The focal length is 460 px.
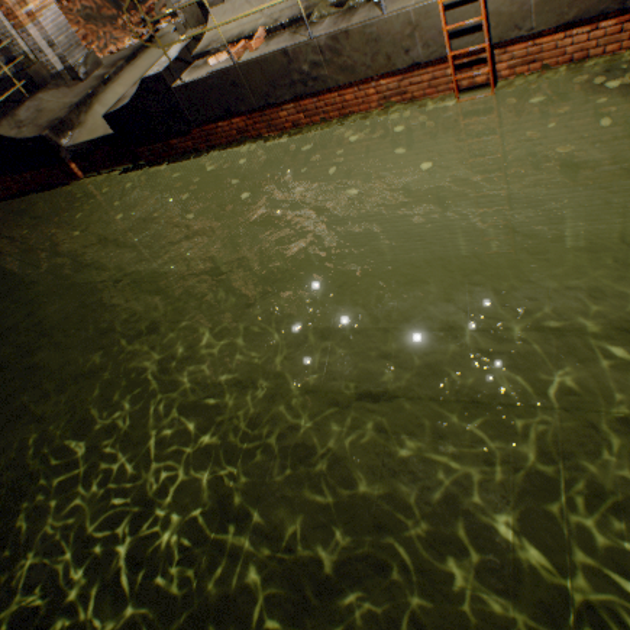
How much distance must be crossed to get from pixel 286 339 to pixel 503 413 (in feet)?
13.8

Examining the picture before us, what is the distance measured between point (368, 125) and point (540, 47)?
233 cm

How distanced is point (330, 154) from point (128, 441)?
23.8ft

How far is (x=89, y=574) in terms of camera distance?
8.36 metres

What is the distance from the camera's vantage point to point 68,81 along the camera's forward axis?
9818 millimetres

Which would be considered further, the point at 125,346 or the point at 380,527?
the point at 125,346

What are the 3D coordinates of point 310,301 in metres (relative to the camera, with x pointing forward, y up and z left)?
(9.56, 0.30, 0.10)

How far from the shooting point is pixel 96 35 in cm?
1184

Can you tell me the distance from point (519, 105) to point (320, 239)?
4.11m

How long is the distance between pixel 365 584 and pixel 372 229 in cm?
547

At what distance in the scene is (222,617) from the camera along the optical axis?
23.1 feet

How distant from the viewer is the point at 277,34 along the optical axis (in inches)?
259

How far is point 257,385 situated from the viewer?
30.4 ft

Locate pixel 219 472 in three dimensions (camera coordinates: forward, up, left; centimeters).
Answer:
(846, -277, 172)

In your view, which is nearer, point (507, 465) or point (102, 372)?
point (507, 465)

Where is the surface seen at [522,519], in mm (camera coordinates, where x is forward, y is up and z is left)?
(6437, -2617, -2674)

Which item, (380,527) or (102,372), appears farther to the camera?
(102,372)

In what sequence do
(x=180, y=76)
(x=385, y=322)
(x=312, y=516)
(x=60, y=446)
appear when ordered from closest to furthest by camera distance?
(x=180, y=76) < (x=312, y=516) < (x=385, y=322) < (x=60, y=446)

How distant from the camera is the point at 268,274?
9936 mm

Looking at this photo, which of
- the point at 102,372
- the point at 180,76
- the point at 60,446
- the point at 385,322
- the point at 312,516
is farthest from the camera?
the point at 102,372

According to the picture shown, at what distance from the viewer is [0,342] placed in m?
13.8

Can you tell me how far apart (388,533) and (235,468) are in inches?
112

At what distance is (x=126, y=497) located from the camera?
9079 millimetres
